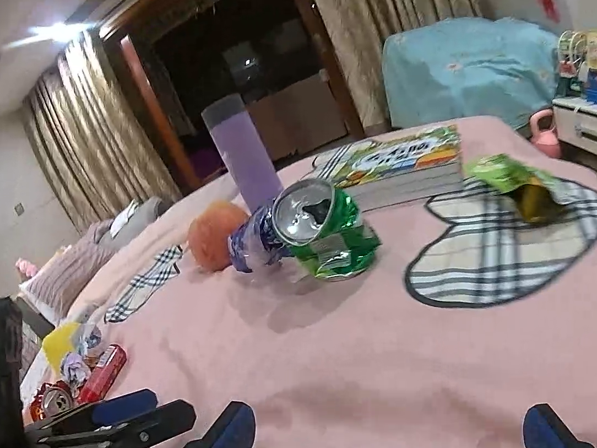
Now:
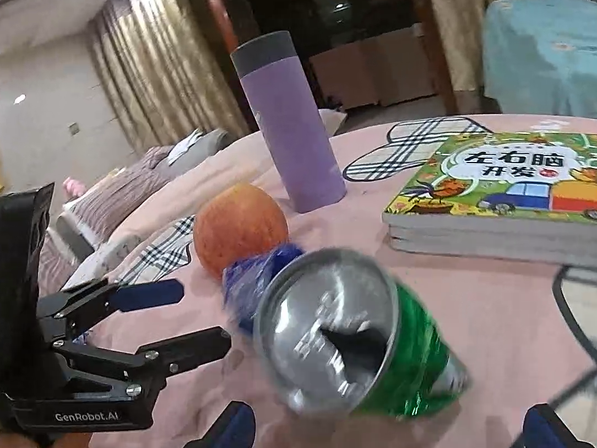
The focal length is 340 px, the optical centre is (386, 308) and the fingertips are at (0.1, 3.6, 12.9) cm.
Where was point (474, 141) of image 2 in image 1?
[372, 150]
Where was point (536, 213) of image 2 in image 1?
[406, 171]
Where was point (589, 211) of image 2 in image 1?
[438, 161]
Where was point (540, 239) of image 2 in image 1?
[412, 183]
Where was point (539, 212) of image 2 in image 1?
[408, 170]
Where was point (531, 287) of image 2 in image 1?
[410, 209]
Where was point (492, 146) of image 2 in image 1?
[383, 149]
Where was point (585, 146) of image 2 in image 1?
[445, 134]
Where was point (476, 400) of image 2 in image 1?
[386, 256]
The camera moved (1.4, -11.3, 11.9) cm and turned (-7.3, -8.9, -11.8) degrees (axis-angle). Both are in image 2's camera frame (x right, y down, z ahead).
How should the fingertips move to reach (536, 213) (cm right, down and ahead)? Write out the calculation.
Match in image 1: (406, 171)
Lens distortion: too large to triangulate
Depth by eye ≈ 18.2 cm
Right of the camera ≈ 8.9 cm
Down from the camera ≈ -5.7 cm
From the fingertips = (right, down, depth) − fingertips = (8.9, -5.7, 18.2) − (0.1, 3.6, 12.9) = (8.8, -9.3, 5.3) cm
Would closing now pinch that exact spot? no
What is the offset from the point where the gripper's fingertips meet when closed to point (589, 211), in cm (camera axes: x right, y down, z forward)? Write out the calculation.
Match in image 1: (438, 161)
Lens distortion: large, but it has little effect on this depth
With the camera's turn undone = (438, 161) rotated by (7.3, 8.9, 11.8) degrees = (537, 120)
Parallax in y = 120 − 211 = -91 px
Pixels from centre = 120 − 308 = -188 px
Depth = (focal length × move down − pixels from centre × move ahead) ÷ parallax = (340 × (-11.3) − (-188) × 11.9) ÷ (-91) = (-3842 − (-2237.2)) ÷ (-91) = -1604.8 ÷ (-91) = 17.6 cm
Right of the camera ≈ 12.5 cm
Down from the camera ≈ -6.0 cm
From the fingertips = (right, down, depth) − fingertips = (12.5, -6.0, 17.6) − (0.1, 3.6, 12.9) = (12.4, -9.6, 4.7) cm
Would closing now pinch that exact spot? no
